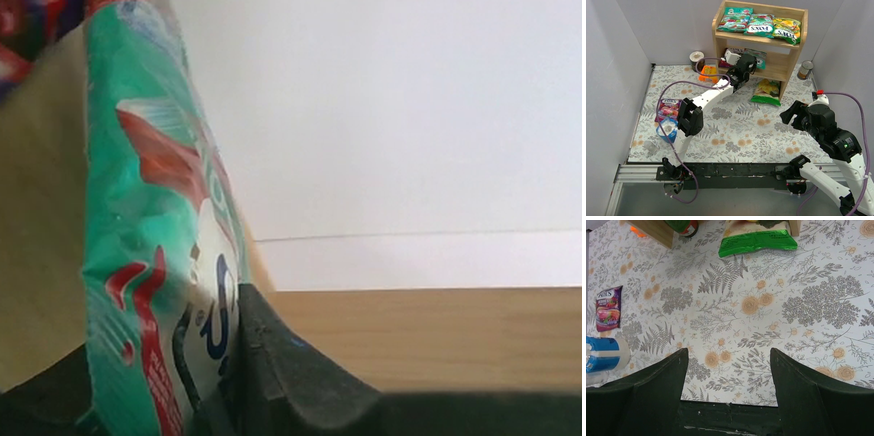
**What left-right shift would put the TCP in line with the teal candy bag near (155,236)?**
Close to 0.7 cm to the left.

